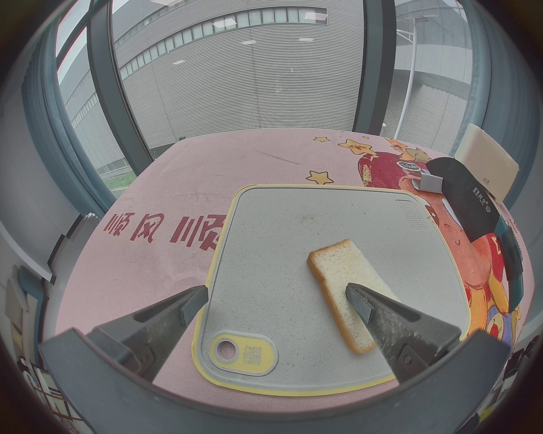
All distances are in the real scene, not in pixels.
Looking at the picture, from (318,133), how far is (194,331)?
1.399 feet

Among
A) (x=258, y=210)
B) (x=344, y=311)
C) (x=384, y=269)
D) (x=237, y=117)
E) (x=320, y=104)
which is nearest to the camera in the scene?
(x=344, y=311)

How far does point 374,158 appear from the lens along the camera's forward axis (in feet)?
0.818

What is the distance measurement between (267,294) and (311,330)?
0.040m

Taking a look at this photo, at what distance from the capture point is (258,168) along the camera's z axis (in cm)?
23.1

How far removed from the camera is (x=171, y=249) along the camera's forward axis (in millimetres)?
140

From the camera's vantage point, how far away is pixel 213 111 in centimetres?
60.4

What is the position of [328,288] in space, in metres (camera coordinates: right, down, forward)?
(0.040, 0.049, 0.095)

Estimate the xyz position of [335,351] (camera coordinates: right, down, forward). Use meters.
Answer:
(0.043, 0.088, 0.074)

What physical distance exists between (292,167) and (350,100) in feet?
2.015

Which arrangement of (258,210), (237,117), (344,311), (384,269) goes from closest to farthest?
(344,311) < (384,269) < (258,210) < (237,117)

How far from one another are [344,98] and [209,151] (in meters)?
0.634

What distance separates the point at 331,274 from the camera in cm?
10.0

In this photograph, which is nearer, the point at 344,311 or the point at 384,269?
the point at 344,311

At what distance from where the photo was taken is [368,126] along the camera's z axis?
551mm

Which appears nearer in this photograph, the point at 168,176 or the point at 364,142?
the point at 168,176

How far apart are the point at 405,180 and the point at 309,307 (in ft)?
0.863

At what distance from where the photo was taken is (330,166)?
0.744 feet

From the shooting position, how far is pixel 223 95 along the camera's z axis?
54.5 centimetres

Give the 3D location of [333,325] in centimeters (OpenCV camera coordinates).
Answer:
(4.3, 7.4, 8.6)

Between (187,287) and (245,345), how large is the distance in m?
0.069

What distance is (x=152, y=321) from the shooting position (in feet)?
0.152

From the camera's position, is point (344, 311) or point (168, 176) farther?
point (168, 176)
